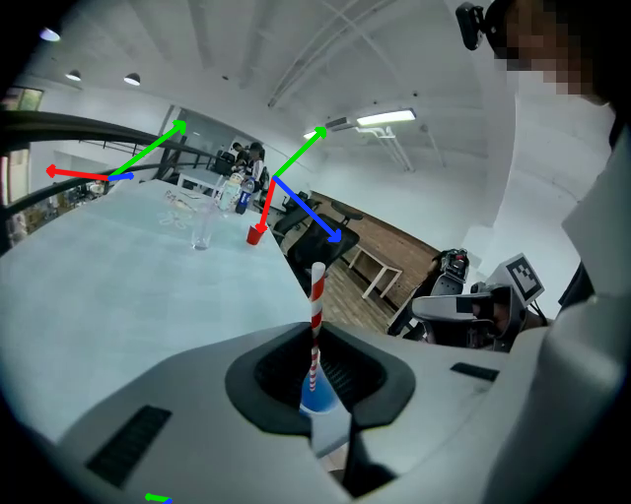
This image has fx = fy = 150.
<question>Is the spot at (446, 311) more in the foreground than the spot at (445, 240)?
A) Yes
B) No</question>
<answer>A</answer>
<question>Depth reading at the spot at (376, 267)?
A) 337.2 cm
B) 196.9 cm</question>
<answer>A</answer>
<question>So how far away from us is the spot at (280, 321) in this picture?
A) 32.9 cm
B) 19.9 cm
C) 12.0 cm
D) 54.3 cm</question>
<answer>A</answer>
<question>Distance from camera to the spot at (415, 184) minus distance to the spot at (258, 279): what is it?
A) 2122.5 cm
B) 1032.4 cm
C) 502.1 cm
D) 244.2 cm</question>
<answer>D</answer>
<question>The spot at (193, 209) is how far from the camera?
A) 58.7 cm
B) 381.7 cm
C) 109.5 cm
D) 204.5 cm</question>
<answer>A</answer>
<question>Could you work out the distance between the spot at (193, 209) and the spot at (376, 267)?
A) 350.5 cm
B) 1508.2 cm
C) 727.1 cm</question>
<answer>A</answer>
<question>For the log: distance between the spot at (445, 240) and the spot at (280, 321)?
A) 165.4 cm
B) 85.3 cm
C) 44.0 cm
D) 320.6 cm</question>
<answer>D</answer>
